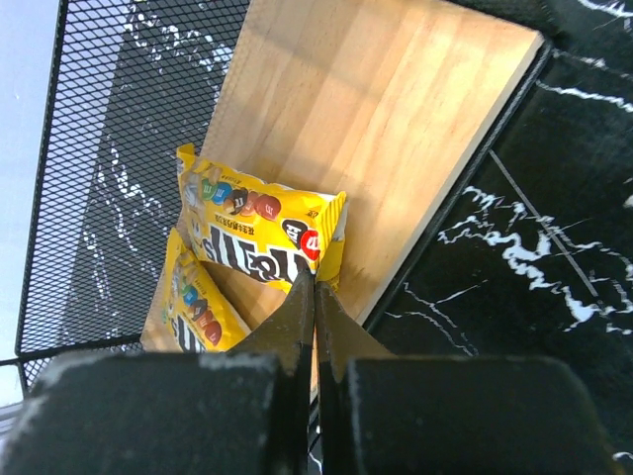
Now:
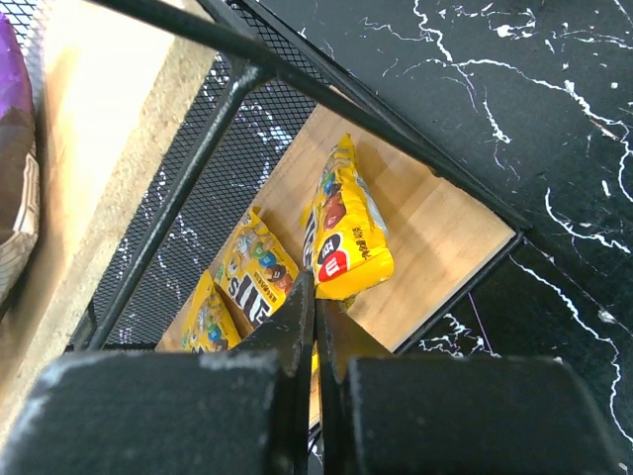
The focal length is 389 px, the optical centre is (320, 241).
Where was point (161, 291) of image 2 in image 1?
[138, 278]
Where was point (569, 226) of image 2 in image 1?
[617, 7]
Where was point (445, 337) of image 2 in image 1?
[471, 219]
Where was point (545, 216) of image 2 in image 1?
[578, 8]
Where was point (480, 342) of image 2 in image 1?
[519, 209]
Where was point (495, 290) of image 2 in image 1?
[525, 134]
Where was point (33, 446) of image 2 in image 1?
on the gripper
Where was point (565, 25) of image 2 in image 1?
out of view
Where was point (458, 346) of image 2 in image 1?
[490, 224]
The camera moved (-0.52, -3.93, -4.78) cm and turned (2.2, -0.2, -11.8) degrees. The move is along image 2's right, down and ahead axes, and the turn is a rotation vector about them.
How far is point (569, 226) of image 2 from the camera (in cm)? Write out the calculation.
In image 1: (617, 7)
Lens distortion: small
With the camera's turn undone = (617, 7) rotated by (-2.2, 0.2, 11.8) degrees = (653, 90)
Shift in y = 90 - 226 = -136 px
Pixels from centre = 90 - 241 = -151 px
Depth = (focal length * move down - pixels from centre * move ahead) / shift = (389 * (-3.93) - (-151) * (-4.78)) / (-136) = (-1528.77 - 721.78) / (-136) = -2250.55 / (-136) = 16.5 cm
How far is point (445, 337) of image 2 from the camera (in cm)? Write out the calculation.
In image 1: (471, 219)
Lens distortion: small
With the camera's turn undone = (471, 219) rotated by (-2.2, 0.2, 11.8) degrees = (472, 265)
Shift in y = 265 - 337 = -72 px
Pixels from centre = 265 - 241 = 24 px
Depth = (focal length * move down - pixels from centre * move ahead) / shift = (389 * (-3.93) - 24 * (-4.78)) / (-72) = (-1528.77 - (-114.72)) / (-72) = -1414.05 / (-72) = 19.6 cm
